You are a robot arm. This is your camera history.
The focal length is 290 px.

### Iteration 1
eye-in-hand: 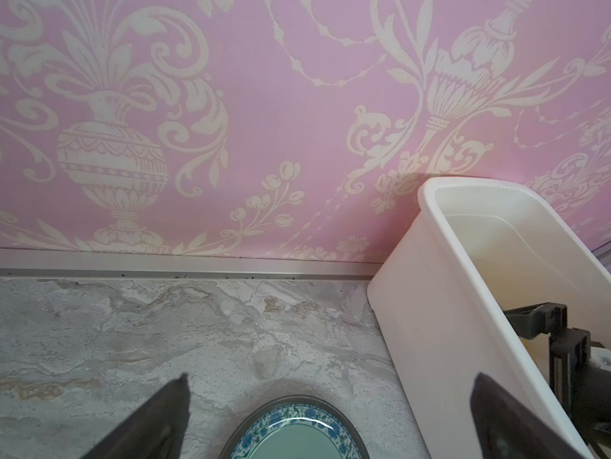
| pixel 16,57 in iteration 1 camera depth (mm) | 201 |

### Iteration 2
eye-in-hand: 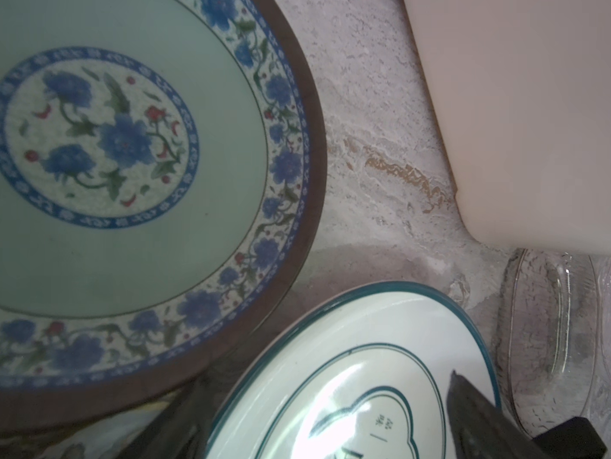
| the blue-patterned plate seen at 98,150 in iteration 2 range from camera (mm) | 99 |

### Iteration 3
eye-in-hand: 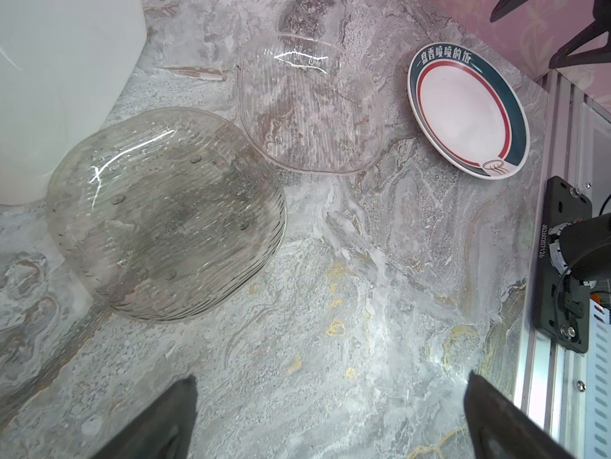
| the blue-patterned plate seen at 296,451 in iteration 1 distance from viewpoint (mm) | 278 |
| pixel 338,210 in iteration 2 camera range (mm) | 143 |
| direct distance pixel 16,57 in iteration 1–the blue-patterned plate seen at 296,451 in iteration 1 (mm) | 355 |
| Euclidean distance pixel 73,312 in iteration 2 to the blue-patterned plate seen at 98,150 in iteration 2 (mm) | 48 |
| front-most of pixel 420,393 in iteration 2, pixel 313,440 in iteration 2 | pixel 313,440 in iteration 2 |
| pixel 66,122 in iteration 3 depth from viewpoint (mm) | 208 |
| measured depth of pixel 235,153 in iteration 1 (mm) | 277 |
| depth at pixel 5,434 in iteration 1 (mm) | 238 |
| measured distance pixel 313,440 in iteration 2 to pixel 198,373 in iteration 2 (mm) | 63 |
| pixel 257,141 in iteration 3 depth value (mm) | 272 |
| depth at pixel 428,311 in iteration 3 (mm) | 267 |
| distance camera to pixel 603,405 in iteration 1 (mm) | 217 |
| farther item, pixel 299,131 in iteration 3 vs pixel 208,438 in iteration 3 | pixel 299,131 in iteration 3 |
